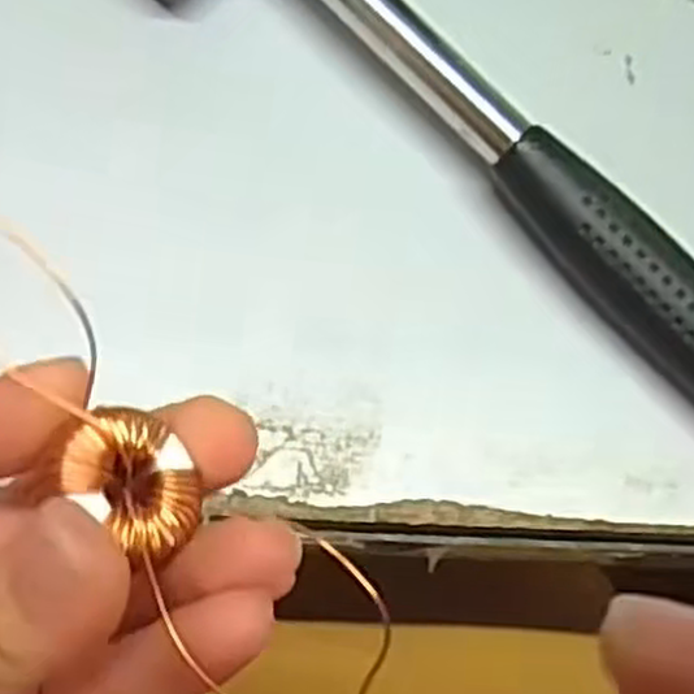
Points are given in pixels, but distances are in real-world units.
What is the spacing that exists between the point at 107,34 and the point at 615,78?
0.132 metres

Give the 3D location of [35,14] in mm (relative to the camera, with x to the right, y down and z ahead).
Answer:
(-76, -77, 246)

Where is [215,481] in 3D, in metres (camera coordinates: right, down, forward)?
(-0.021, 0.021, 0.149)

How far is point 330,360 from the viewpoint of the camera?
242 mm

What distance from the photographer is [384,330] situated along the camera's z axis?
24.5 cm

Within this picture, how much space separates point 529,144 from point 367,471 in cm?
8.5

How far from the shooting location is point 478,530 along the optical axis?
0.789 feet

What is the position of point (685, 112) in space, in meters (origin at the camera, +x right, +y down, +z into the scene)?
(0.087, -0.058, 0.281)

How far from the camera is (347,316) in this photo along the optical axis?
0.806 feet

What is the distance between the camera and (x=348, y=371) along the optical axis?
0.242 metres

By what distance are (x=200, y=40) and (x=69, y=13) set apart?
0.105 feet

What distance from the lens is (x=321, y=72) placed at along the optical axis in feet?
0.848

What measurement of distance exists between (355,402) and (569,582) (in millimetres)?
241

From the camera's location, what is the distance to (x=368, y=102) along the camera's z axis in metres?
0.257

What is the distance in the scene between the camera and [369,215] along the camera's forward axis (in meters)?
0.252

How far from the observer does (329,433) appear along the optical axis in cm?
23.6

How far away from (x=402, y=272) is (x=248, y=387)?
1.88 inches
